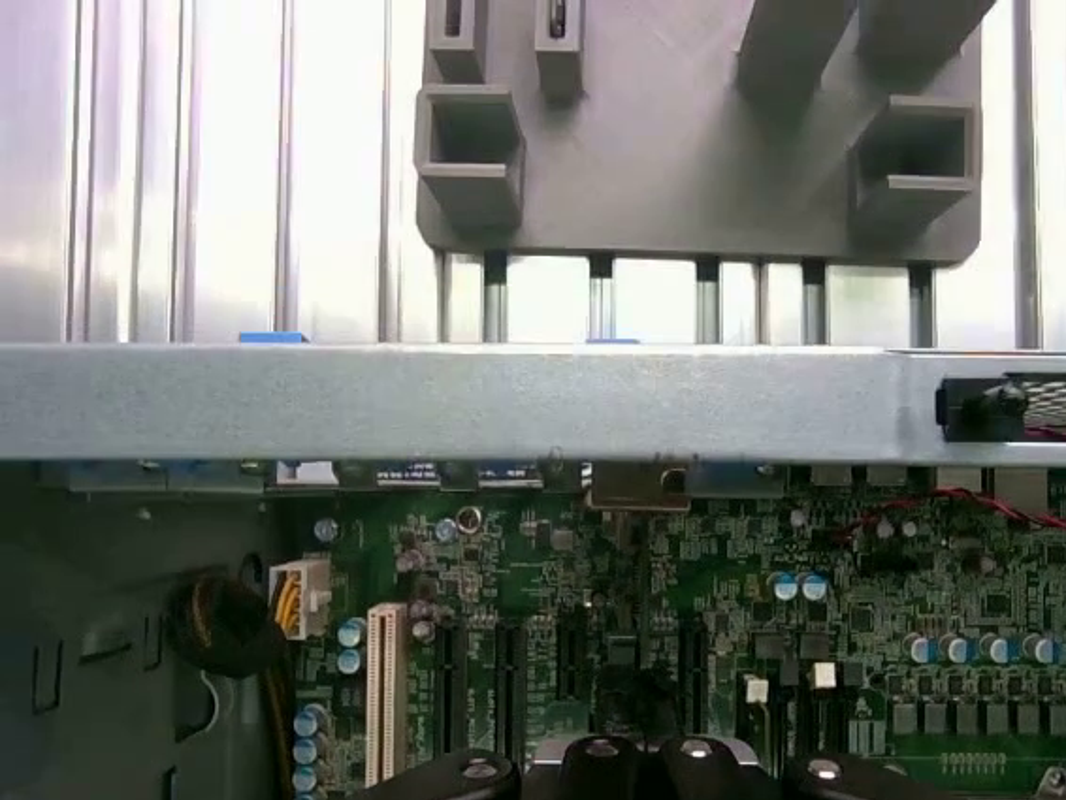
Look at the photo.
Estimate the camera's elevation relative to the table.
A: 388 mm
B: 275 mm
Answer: B
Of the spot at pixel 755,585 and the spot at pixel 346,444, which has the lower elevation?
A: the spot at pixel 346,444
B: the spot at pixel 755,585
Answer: B
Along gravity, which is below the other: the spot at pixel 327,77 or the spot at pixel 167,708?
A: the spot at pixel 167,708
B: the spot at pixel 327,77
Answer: B
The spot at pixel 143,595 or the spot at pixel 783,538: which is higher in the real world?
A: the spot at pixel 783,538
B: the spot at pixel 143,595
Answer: B
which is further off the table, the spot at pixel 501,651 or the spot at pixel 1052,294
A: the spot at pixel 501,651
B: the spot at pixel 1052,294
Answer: A
